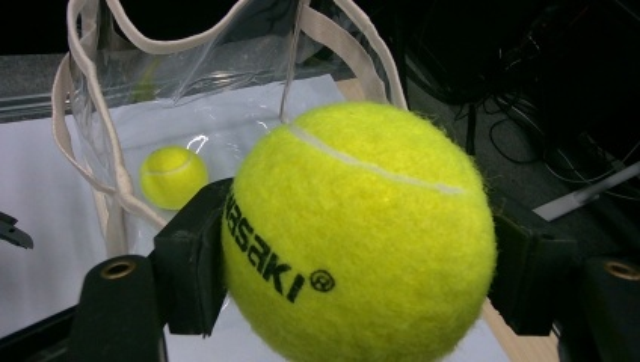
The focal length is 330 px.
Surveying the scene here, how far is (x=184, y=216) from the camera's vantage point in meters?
0.076

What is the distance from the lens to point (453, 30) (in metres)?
1.436

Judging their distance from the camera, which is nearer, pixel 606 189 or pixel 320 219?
pixel 320 219

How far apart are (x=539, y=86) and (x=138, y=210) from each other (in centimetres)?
194.0

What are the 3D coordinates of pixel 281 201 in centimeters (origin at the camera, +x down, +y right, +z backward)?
(0.4, -0.8, -6.5)

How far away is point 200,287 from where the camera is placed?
0.069m

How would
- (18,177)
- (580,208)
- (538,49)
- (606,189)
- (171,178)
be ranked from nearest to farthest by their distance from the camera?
(171,178), (18,177), (606,189), (580,208), (538,49)

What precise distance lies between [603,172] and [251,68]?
1.748 metres

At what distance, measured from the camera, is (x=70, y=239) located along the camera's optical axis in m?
0.323

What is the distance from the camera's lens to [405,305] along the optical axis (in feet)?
0.189

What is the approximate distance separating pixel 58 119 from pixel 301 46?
0.235 m

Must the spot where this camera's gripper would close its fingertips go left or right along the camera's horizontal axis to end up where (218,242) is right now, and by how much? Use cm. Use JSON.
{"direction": "left", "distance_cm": 3.3}

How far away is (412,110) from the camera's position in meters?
1.510

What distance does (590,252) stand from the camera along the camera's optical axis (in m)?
1.285

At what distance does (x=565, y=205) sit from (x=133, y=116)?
158.5 cm

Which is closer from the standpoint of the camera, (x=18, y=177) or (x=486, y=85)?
(x=18, y=177)

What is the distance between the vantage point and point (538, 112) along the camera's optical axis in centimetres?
166.1

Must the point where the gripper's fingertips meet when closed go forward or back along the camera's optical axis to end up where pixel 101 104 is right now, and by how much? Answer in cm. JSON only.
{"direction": "forward", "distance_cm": 5.3}

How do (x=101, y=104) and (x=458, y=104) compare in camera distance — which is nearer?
(x=101, y=104)

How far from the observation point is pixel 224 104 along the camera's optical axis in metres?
0.448

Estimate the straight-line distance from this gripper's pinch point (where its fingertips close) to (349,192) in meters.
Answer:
0.052

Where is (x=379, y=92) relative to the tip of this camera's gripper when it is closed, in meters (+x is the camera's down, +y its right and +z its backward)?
(-0.082, 0.042, -0.167)

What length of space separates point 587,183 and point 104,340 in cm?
188.8

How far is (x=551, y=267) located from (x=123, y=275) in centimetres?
8.7

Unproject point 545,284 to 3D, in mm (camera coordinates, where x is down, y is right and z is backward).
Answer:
(22, 49, -70)

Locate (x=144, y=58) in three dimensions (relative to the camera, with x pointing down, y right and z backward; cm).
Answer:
(-9.6, -13.8, -25.6)

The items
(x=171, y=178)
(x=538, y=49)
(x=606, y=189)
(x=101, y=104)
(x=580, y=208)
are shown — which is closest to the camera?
(x=101, y=104)
